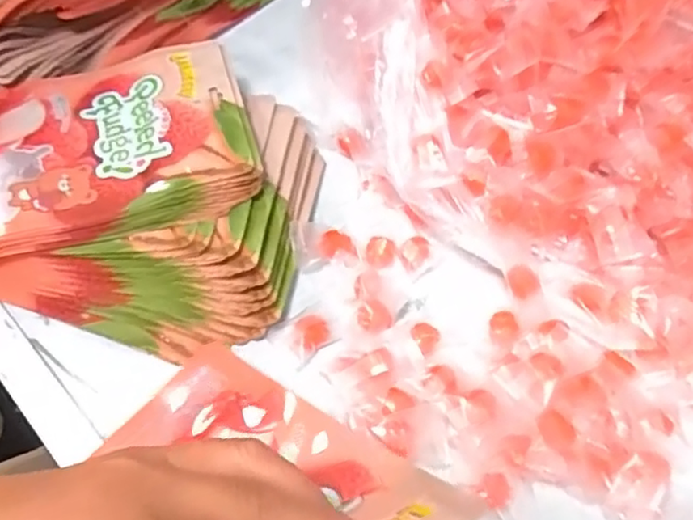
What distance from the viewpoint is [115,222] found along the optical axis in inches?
15.31

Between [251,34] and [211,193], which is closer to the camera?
[211,193]

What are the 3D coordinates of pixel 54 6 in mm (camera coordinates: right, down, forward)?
(-215, -186, 466)

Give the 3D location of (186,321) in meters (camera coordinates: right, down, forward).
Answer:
(-0.098, 0.038, 0.386)

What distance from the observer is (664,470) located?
1.085 feet

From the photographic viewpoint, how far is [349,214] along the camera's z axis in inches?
17.82

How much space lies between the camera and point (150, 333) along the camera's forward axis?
0.385 metres

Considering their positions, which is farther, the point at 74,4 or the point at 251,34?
the point at 251,34

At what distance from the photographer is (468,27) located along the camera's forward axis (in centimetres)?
43.5

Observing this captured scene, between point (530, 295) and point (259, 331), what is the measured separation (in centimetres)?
17.0

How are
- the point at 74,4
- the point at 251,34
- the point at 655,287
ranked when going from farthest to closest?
the point at 251,34 > the point at 74,4 > the point at 655,287

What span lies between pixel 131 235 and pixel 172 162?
0.054 metres

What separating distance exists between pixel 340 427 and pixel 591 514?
0.148 meters

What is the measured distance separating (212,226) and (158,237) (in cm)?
3.4

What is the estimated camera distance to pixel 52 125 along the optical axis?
437 millimetres

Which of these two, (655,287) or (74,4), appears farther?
(74,4)

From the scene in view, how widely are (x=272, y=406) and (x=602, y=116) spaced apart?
0.292 meters

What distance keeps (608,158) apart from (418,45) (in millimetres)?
148

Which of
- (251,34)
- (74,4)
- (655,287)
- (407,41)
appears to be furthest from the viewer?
(251,34)

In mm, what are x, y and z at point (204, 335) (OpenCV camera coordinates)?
(-87, 46, 389)

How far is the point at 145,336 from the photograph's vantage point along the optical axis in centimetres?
38.4

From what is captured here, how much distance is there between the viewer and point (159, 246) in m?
0.388

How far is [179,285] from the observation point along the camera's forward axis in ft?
1.271
